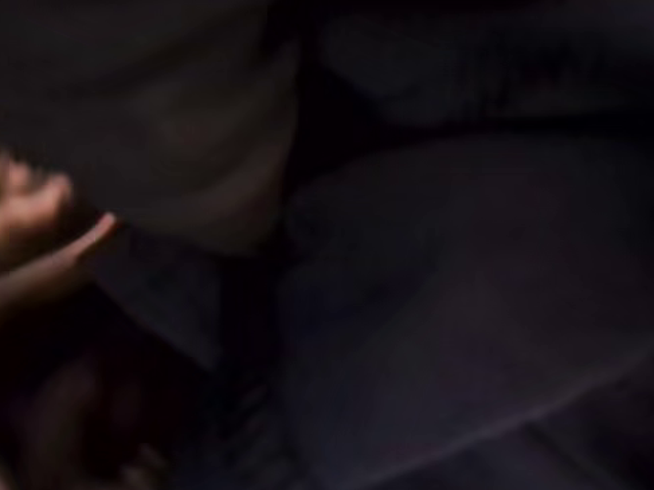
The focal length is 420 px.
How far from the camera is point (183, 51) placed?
63mm

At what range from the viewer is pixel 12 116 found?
0.225 ft

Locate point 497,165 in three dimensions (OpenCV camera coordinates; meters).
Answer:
(0.037, -0.017, 0.093)

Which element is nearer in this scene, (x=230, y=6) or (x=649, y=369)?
(x=230, y=6)

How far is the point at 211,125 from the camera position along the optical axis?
0.074 metres

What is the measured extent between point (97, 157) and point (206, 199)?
0.75 inches

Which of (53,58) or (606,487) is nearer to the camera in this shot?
(53,58)

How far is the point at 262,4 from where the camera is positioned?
2.53 inches

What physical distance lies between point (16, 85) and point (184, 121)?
23 mm

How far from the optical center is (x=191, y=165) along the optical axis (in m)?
0.078

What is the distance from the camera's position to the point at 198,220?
0.087 m

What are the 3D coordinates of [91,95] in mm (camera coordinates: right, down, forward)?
(-35, -22, 65)

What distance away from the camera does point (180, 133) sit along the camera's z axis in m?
0.072

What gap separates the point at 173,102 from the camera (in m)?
0.068

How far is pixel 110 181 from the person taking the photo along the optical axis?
7.8 centimetres

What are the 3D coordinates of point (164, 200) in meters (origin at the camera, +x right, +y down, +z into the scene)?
(-0.031, -0.008, 0.083)
